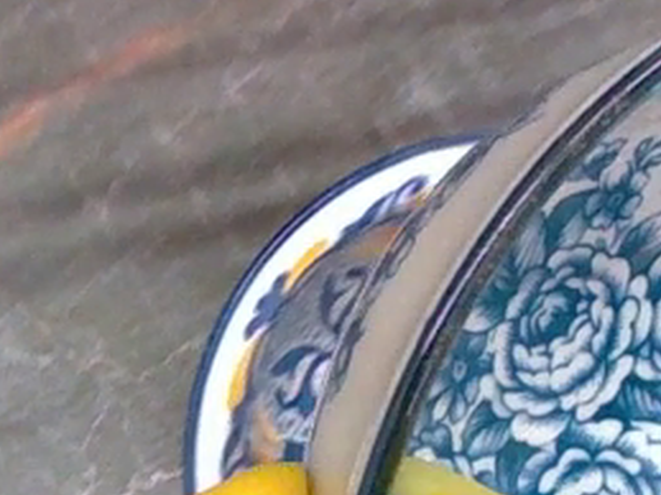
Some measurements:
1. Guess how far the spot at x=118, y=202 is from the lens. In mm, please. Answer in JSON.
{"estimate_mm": 223}
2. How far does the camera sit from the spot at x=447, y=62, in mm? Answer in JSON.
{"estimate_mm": 239}
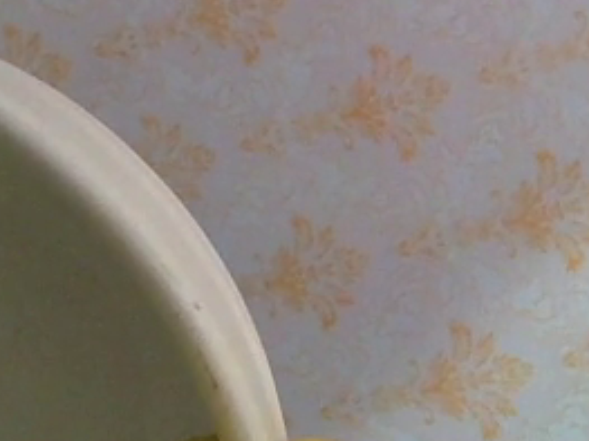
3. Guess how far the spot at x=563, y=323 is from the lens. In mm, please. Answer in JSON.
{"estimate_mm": 432}
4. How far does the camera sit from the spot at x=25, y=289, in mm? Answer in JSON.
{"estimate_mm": 116}
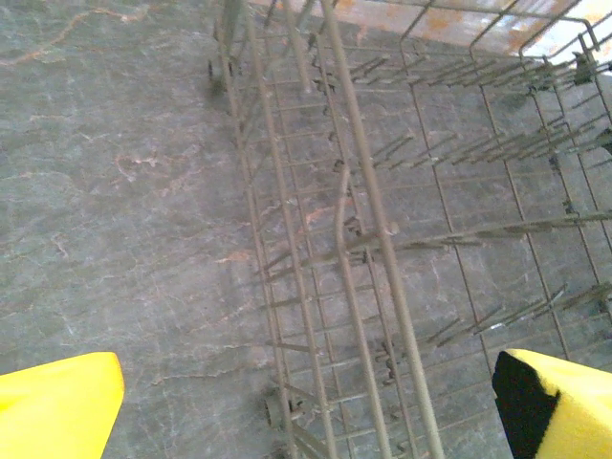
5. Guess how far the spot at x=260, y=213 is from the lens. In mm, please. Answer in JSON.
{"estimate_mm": 383}
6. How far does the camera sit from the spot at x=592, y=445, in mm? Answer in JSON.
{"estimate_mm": 63}
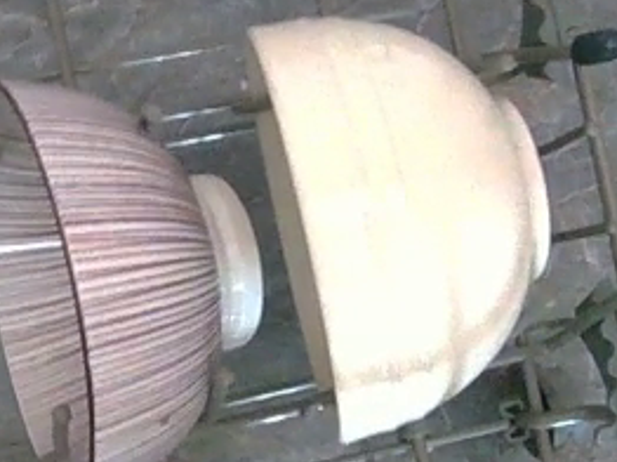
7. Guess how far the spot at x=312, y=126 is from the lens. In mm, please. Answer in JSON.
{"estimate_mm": 210}
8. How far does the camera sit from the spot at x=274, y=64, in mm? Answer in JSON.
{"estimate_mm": 216}
